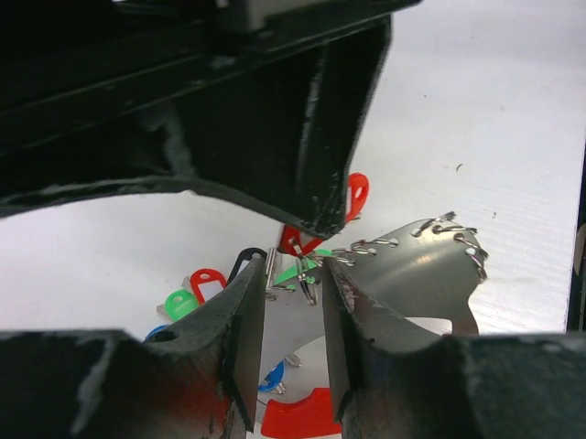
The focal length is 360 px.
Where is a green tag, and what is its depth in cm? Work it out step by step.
Position in the image: (181, 302)
Opposite edges: (167, 311), (193, 295)
Apparent size = √((193 - 167)² + (311 - 295)²) = 31 px
Real size ≈ 1.9 cm
Distance = focal length · real size / apparent size = 360 · 1.9 / 31 = 22.1 cm
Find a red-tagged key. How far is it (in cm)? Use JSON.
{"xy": [294, 237], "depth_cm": 13.1}
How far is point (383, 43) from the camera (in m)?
0.088
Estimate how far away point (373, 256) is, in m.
0.144
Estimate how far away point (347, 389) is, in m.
0.073
